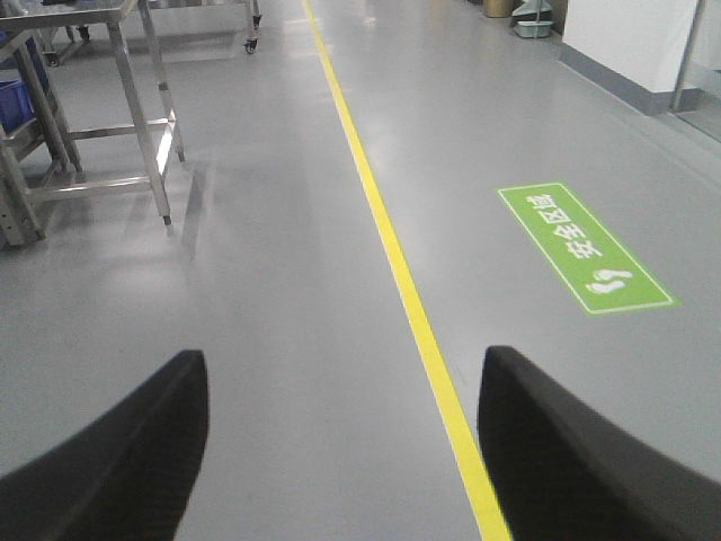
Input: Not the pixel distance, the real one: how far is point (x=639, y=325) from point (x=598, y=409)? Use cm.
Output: 35.7
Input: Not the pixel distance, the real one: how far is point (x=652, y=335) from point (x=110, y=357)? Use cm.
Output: 147.9
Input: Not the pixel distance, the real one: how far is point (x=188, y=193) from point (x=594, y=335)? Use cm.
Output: 161.6
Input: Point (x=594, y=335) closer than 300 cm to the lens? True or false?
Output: True.
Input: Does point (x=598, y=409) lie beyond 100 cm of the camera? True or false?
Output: True.
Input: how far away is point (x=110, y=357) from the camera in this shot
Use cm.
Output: 154.9
